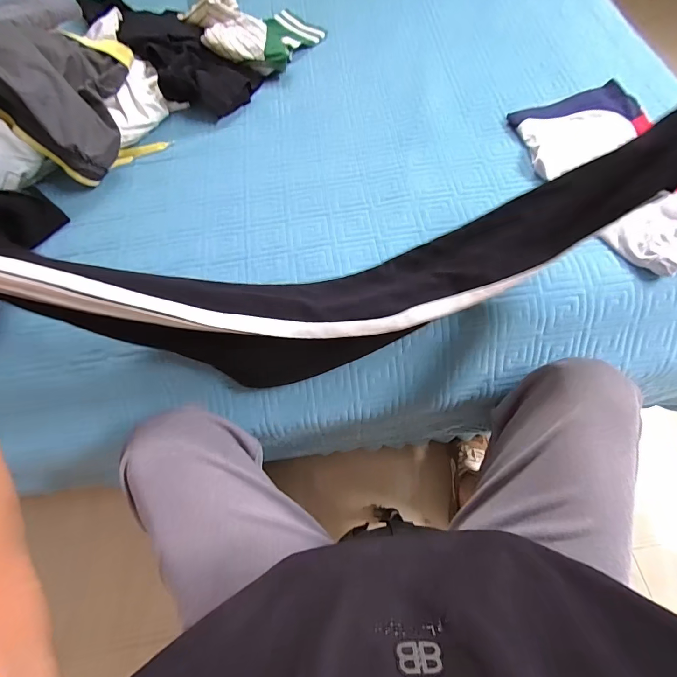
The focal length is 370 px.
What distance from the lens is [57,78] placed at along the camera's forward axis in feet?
1.93

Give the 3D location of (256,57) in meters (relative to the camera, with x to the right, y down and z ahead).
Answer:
(-0.162, -0.558, 0.721)

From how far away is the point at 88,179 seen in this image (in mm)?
625

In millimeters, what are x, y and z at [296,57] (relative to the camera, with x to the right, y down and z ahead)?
(-87, -590, 763)

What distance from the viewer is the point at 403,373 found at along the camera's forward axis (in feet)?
1.77

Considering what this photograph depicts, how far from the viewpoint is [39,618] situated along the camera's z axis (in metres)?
0.25

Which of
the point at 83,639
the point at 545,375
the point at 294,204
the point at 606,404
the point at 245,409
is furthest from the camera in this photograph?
the point at 83,639

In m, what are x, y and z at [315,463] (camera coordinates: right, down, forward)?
(-0.054, 0.295, 0.879)

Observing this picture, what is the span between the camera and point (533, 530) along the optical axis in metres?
0.42

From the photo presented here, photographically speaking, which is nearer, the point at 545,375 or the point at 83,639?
the point at 545,375

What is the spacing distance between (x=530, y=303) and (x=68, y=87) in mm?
797

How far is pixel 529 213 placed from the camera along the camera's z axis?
41.5 centimetres

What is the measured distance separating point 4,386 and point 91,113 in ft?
1.49

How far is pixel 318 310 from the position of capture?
1.404ft

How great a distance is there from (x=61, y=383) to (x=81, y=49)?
0.57 meters

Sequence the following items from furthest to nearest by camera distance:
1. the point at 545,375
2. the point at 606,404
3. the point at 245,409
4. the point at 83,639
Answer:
the point at 83,639, the point at 245,409, the point at 545,375, the point at 606,404

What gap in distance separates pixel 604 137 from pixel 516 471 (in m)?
0.55

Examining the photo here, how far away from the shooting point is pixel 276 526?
0.46 meters

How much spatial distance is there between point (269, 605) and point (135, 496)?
24.2 cm

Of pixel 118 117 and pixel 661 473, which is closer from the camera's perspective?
pixel 118 117

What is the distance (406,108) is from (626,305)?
497mm

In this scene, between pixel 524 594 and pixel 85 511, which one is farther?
pixel 85 511

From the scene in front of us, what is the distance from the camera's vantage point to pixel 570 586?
0.25 metres
